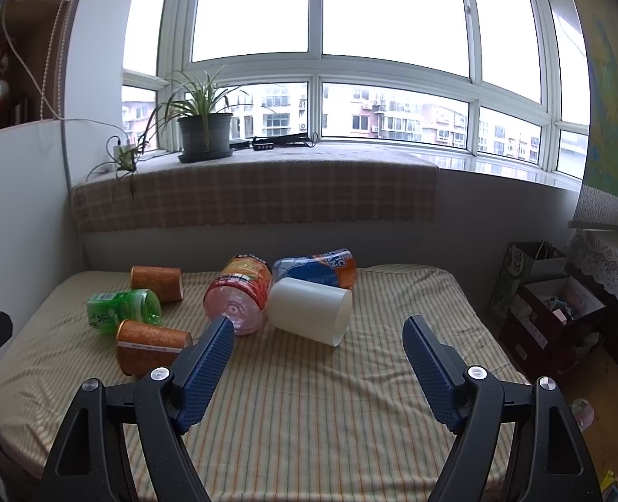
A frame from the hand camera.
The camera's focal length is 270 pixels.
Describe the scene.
Several containers, including a green bottle and a white cylinder, lie on their sides on a striped cloth. Behind them is a wide window with a cloth-covered ledge holding a potted plant, and buildings are visible outside. Two dark gripper arms reach in from the bottom of the view.

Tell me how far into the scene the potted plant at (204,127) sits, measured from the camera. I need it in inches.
19.8

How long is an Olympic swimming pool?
An Olympic swimming pool is 50 metres long.

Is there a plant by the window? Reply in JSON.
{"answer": "yes"}

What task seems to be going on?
Picking up or sorting containers

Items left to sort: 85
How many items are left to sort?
85 items

